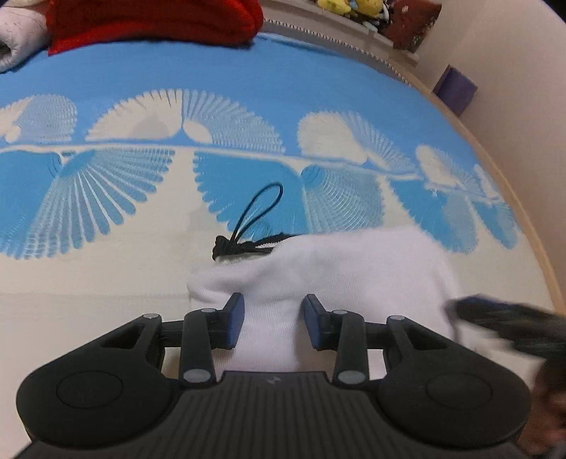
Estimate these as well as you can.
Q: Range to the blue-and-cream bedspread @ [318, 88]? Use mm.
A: 491 mm
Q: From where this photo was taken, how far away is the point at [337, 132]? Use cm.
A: 39.9 cm
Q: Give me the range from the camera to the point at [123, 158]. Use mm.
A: 234 mm
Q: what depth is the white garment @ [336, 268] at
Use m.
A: 0.169 m
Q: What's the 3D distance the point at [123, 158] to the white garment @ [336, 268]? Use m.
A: 0.234 m
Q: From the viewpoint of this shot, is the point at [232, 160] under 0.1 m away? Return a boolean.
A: false
